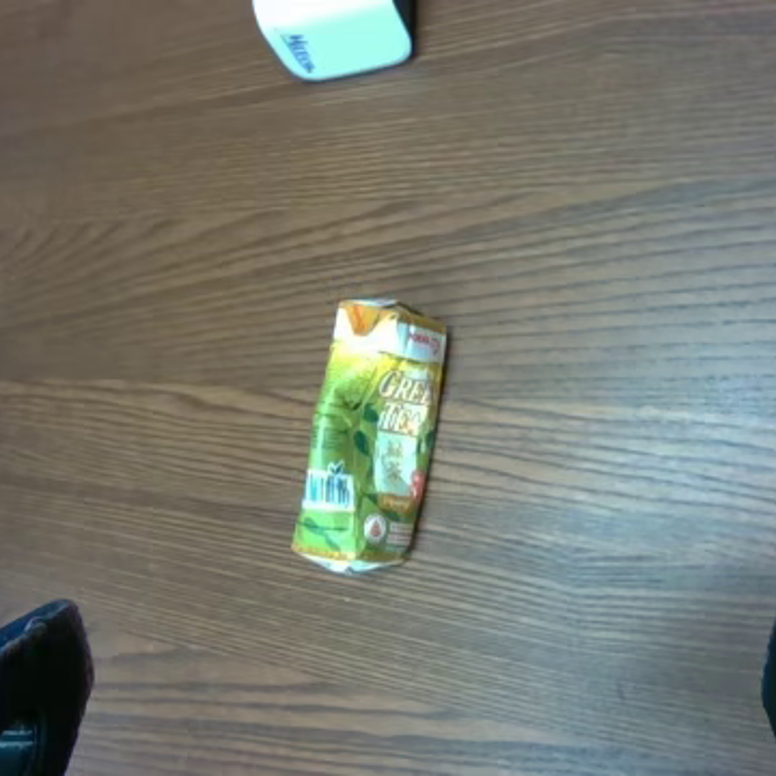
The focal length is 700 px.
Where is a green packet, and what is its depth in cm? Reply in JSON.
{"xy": [382, 380], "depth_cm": 35.6}
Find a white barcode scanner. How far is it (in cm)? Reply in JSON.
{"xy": [335, 39], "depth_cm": 42.8}
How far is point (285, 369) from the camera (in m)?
0.438
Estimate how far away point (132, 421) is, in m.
0.479
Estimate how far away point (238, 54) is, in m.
0.504
